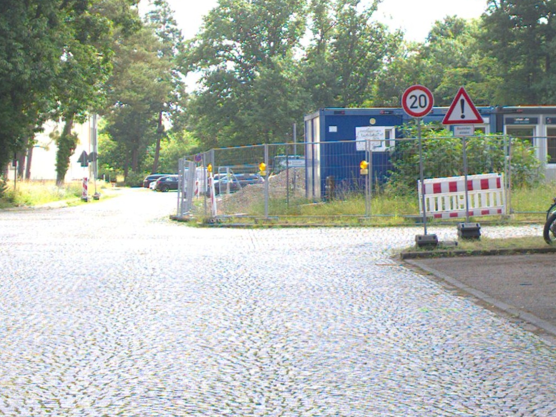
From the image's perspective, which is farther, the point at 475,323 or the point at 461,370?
the point at 475,323

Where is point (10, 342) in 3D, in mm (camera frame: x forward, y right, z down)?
(16350, -2296, 1142)

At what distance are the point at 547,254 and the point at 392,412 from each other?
71.3ft

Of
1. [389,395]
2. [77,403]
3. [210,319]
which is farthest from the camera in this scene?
[210,319]

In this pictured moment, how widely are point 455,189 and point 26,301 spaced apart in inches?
965

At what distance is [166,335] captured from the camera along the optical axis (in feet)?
57.4

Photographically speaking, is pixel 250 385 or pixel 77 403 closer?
pixel 77 403

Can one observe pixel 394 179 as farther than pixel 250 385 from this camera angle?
Yes

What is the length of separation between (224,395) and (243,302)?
30.5 ft

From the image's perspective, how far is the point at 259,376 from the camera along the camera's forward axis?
14133 millimetres

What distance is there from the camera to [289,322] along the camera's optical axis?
19.3 meters

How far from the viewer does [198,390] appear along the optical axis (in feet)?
43.1

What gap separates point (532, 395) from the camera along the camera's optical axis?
13.4 metres

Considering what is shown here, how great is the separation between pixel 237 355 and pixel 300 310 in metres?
5.25

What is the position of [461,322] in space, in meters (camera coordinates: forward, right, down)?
(20.07, 1.94, 1.20)

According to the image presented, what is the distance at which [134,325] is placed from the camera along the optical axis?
61.6 feet

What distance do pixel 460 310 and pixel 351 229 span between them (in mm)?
23219

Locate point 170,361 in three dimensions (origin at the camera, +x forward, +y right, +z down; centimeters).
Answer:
(1550, -88, 124)

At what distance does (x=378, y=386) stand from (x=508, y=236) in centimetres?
2335

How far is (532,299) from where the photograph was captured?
23154 mm

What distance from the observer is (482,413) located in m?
12.5

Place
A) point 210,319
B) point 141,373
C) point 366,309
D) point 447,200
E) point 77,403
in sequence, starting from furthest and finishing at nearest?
point 447,200 → point 366,309 → point 210,319 → point 141,373 → point 77,403

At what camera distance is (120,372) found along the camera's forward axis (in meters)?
14.3
